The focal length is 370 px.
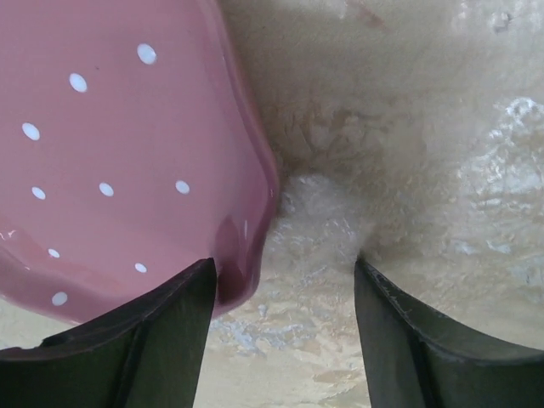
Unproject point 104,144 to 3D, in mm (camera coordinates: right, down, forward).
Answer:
(-63, -22, 143)

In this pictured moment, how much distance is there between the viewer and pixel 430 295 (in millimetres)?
147

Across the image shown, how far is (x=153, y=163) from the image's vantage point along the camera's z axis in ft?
0.47

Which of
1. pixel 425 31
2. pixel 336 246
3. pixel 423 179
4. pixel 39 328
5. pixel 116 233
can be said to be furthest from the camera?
pixel 39 328

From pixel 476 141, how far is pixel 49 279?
0.21 m

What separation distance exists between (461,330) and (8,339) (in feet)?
1.09

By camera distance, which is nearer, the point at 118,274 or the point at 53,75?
the point at 53,75

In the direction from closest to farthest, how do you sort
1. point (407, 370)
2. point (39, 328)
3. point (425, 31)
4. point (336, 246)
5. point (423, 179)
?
point (407, 370) < point (425, 31) < point (423, 179) < point (336, 246) < point (39, 328)

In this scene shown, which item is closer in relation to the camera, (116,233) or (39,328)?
(116,233)

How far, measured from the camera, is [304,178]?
132 mm

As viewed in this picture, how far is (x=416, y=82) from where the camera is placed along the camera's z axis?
0.10 meters

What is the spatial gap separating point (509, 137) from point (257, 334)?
0.500ft

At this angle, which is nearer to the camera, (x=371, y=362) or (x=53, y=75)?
(x=371, y=362)

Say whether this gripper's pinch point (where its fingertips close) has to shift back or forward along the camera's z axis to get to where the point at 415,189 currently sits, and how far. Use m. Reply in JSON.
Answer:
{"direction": "back", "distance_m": 0.027}

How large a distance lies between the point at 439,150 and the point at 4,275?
0.700 ft

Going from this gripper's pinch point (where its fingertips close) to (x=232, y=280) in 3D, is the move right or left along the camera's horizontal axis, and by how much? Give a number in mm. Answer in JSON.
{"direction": "left", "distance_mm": 22}

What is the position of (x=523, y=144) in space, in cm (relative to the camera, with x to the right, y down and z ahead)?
(7.5, -1.8, 10.2)

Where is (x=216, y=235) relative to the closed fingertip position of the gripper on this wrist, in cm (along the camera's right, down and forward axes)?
(-2.8, -1.2, 0.5)

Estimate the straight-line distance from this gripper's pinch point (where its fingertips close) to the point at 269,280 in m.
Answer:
0.03

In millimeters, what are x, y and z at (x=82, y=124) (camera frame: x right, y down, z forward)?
(-69, -29, 140)

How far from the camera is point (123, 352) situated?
0.07 m

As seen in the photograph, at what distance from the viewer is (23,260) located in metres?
0.20

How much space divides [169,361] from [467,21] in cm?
11.6

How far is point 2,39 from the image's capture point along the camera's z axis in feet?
0.42

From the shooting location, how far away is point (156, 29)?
0.11 m

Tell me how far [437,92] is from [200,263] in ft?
0.32

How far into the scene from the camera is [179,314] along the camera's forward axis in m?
0.10
